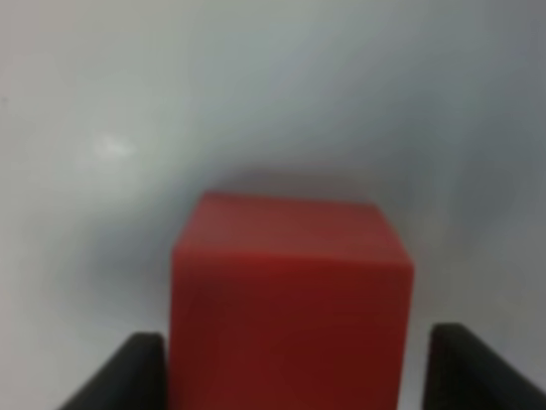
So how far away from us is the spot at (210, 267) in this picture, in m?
About 0.096 meters.
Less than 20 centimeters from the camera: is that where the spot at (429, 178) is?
Yes.
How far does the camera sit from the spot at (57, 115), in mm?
About 128 millimeters.
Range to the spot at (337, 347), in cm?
About 9.9 centimeters.
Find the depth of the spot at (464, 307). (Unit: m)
About 0.137 meters.
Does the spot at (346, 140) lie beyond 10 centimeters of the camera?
Yes.
